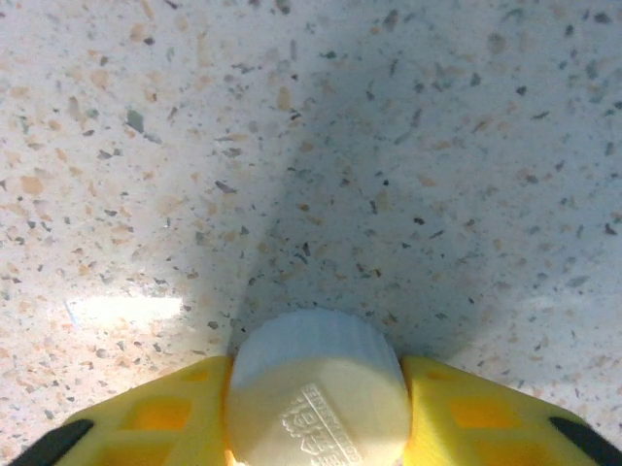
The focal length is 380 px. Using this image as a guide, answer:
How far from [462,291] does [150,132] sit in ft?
0.241

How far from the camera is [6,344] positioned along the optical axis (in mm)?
92

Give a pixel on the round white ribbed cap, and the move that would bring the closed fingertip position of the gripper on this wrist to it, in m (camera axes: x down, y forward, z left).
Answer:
[321,388], offset (-0.004, -0.017, 0.000)

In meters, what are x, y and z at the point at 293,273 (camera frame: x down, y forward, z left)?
(0.008, 0.084, 0.004)

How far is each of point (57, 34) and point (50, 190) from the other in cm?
3.0

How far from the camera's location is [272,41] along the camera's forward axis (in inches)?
2.66

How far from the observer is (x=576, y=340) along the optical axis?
0.088m

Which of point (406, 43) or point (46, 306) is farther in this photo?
point (46, 306)

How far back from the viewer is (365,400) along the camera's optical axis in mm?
77

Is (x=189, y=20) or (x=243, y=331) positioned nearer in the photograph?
(x=189, y=20)

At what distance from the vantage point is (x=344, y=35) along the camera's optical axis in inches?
2.64

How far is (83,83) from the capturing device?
7.1cm

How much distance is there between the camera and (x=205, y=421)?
0.063 metres

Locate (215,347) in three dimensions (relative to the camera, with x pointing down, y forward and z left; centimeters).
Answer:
(2.7, 9.1, 2.3)

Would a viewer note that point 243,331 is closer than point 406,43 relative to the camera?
No

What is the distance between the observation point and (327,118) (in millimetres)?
72

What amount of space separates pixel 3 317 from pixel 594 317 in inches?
5.44
